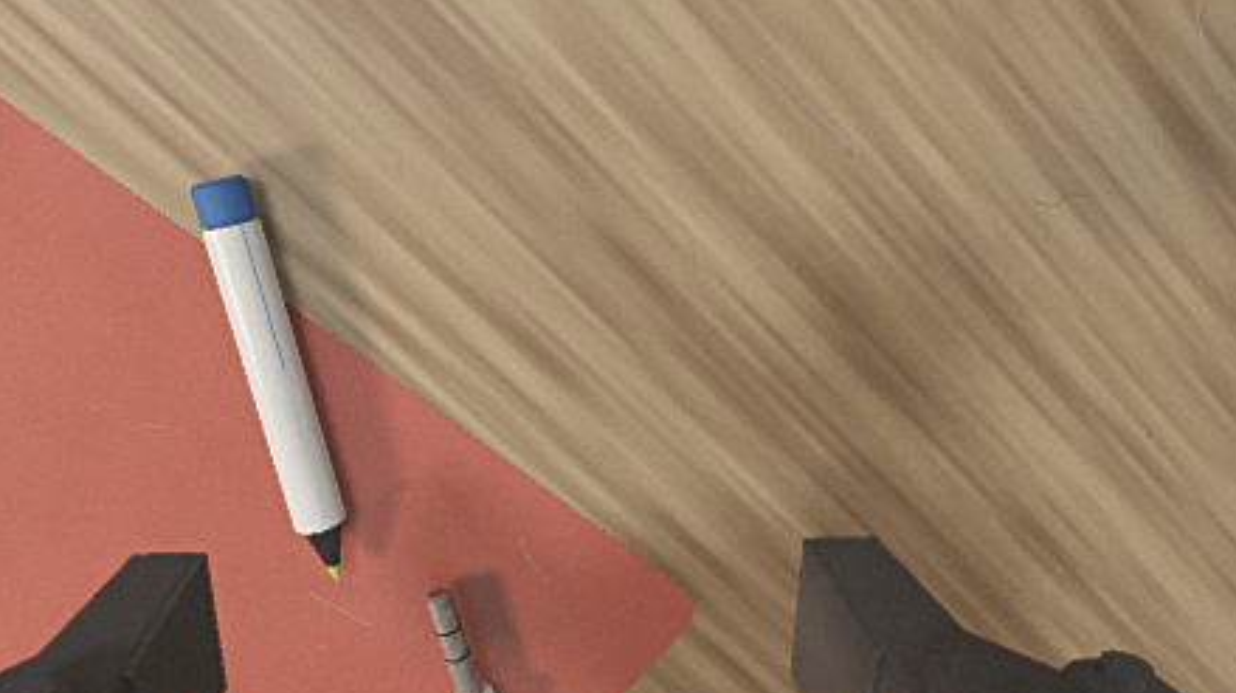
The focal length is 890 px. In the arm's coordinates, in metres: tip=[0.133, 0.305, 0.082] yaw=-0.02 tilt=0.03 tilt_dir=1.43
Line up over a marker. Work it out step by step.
Marker: pixel (271, 361)
Where the gripper would land: (508, 401)
Gap right in the image ≈ -0.048 m
Gap up in the image ≈ 0.013 m
Image right, in the arm's axes = (cos(yaw), sin(yaw)) = (cos(-0.02), sin(-0.02)) = (1.000, -0.020)
Image up, in the arm's axes = (-sin(yaw), cos(yaw)) = (0.020, 1.000)
Move = gap right · image right + gap up · image up = -0.048 · (1.000, -0.020) + 0.013 · (0.020, 1.000) = (-0.048, 0.014) m
New position = tip + move = (0.133, 0.305) + (-0.048, 0.014) = (0.085, 0.319) m
Distance to move = √((-0.048)² + 0.014²) = 0.050 m
Lined up to begin with (within 0.02 m)? 0.050 ≥ 0.02, so no
